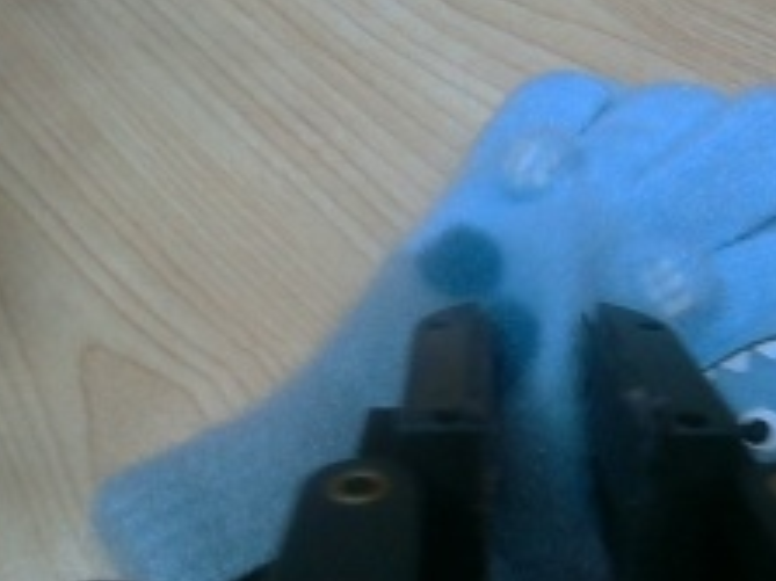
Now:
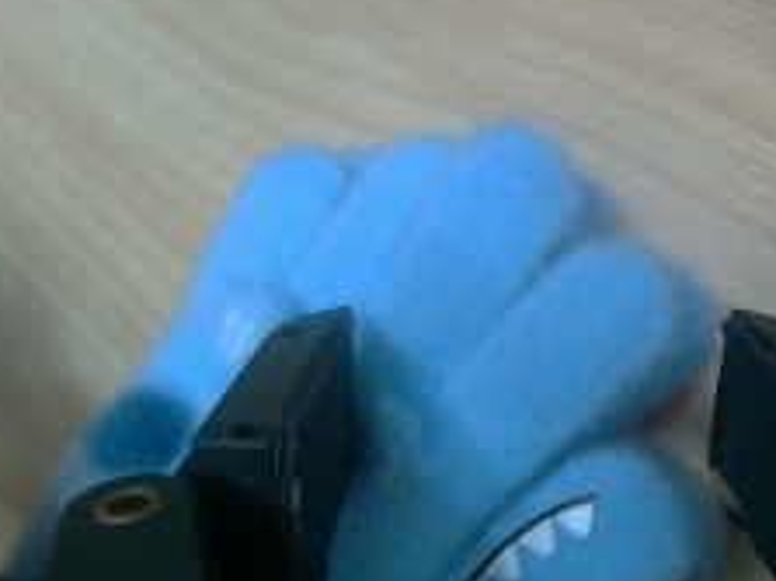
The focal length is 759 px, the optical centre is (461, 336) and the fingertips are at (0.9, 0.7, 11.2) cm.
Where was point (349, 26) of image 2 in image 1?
out of view
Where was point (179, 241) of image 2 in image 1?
[412, 138]
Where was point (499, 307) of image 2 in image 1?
[767, 218]
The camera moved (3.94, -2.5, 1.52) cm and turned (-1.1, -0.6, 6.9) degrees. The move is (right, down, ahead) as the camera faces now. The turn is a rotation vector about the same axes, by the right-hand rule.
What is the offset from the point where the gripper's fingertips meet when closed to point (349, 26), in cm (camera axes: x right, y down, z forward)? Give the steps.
Same point in image 1: out of view, so can't triangulate
Estimated depth ≈ 15.9 cm
Right of the camera = (x − centre x) × depth ÷ focal length = (349 − 461) × 15.9 ÷ 759 = -2.3 cm
Down from the camera = (y − centre y) × depth ÷ focal length = (26 − 336) × 15.9 ÷ 759 = -6.5 cm
From the fingertips = (right, down, depth) − fingertips = (-2.3, -6.5, 15.9) − (0.9, 0.7, 11.2) = (-3.2, -7.2, 4.7) cm
Would the fingertips close on that exact spot? no
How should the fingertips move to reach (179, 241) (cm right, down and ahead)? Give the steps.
Same point in image 1: (412, 138)
Lens distortion: small
Without the rotation = (412, 138) rotated by (1.1, 0.6, -6.9) degrees = (395, 129)
Disparity in x = 395 − 179 = 216 px
Pixels from centre = 395 − 461 = -66 px
Depth = (focal length × move right − pixels from centre × move ahead) ÷ disparity = (759 × 3.94 − (-66) × 1.52) ÷ 216 = (2990.46 − (-100.32)) ÷ 216 = 3090.78 ÷ 216 = 14.3 cm
Right of the camera = (x − centre x) × depth ÷ focal length = (179 − 461) × 14.3 ÷ 759 = -5.3 cm
Down from the camera = (y − centre y) × depth ÷ focal length = (241 − 336) × 14.3 ÷ 759 = -1.8 cm
From the fingertips = (right, down, depth) − fingertips = (-5.3, -1.8, 14.3) − (0.9, 0.7, 11.2) = (-6.2, -2.5, 3.1) cm
Would the fingertips close on that exact spot? no
